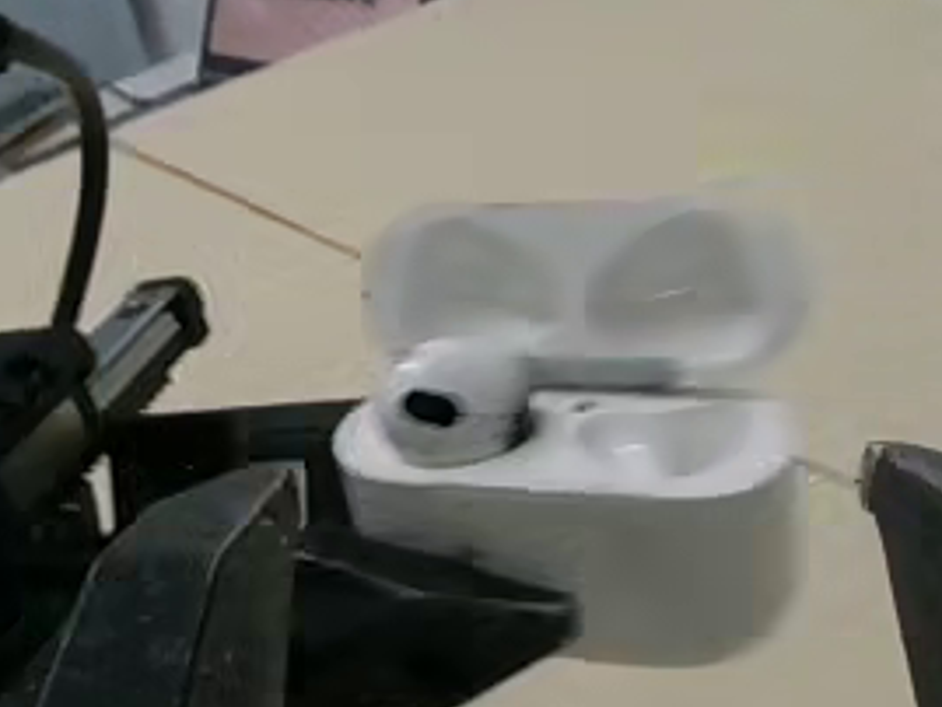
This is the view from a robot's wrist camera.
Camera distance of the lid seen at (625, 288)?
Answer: Depth: 153 millimetres.
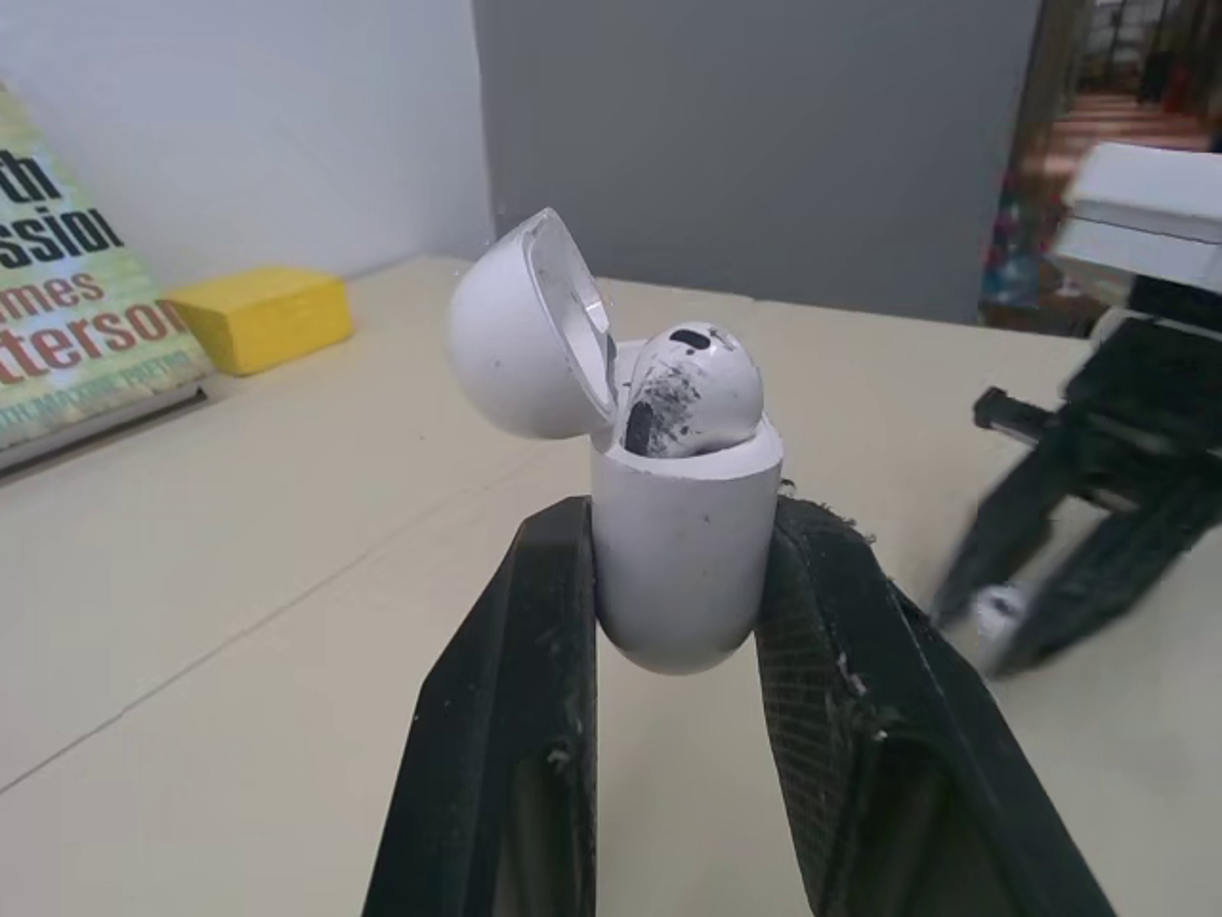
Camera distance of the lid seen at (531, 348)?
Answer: Depth: 68 millimetres.
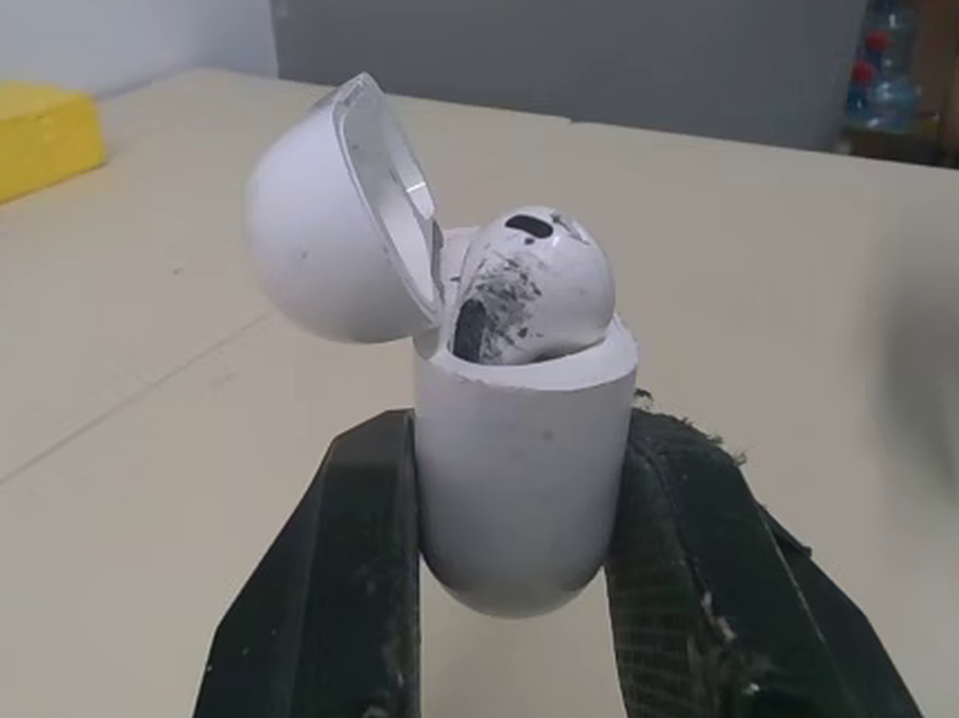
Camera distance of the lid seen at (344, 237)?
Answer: Depth: 69 millimetres.
